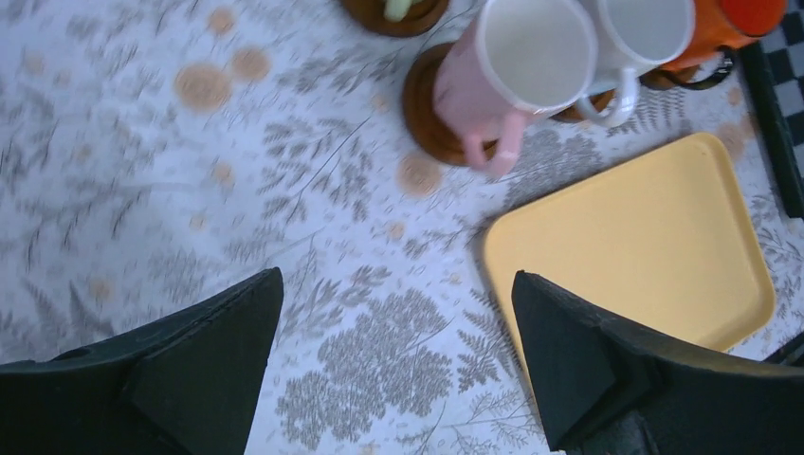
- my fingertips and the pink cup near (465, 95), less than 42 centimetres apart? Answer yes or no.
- yes
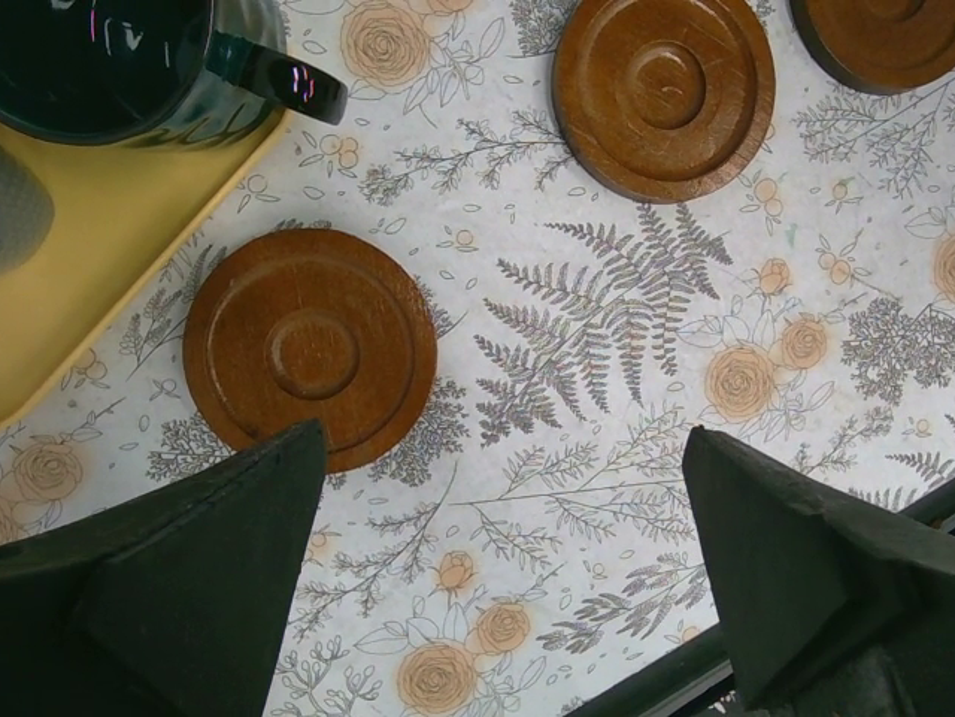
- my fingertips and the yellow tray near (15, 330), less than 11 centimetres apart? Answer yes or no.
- no
